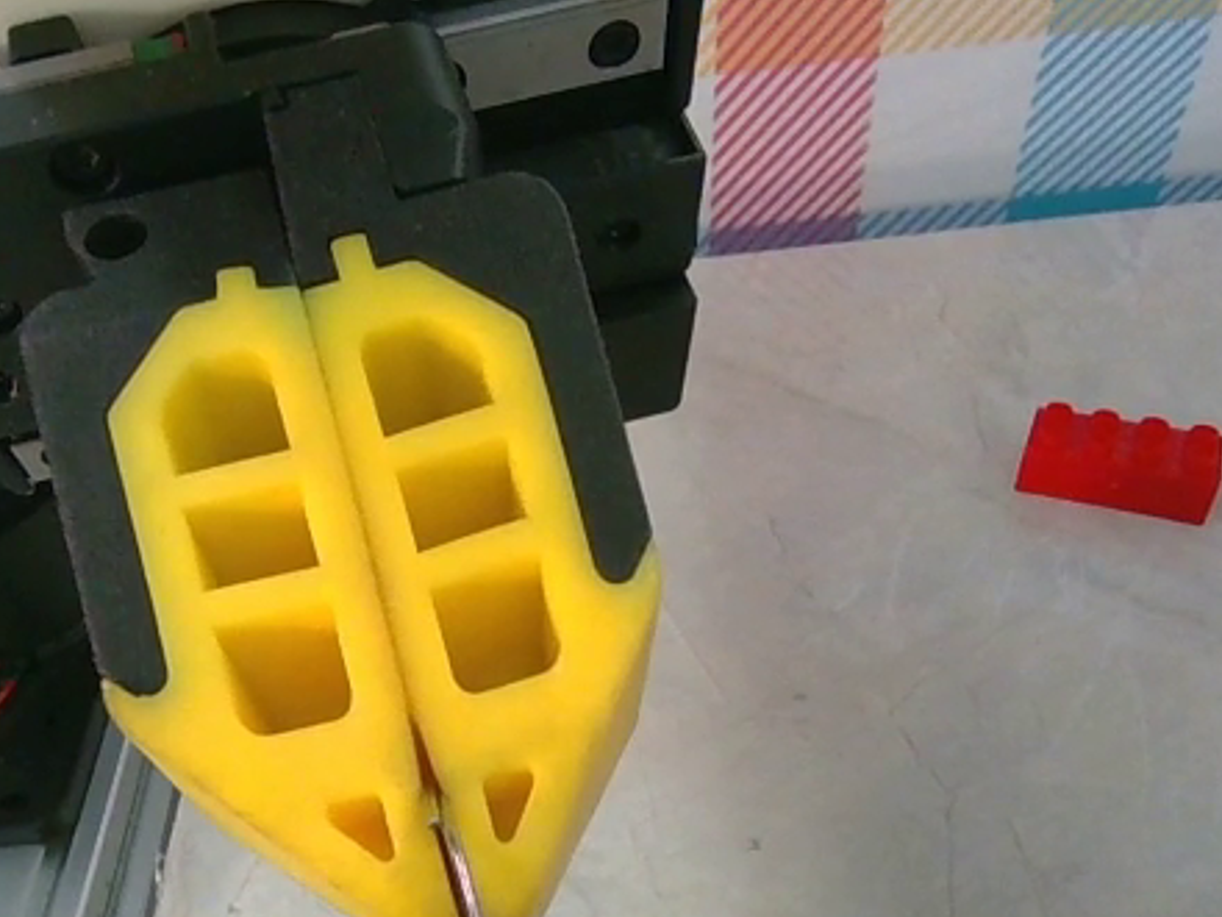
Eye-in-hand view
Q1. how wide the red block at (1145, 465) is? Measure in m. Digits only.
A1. 0.031

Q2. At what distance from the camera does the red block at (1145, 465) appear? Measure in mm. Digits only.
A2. 388

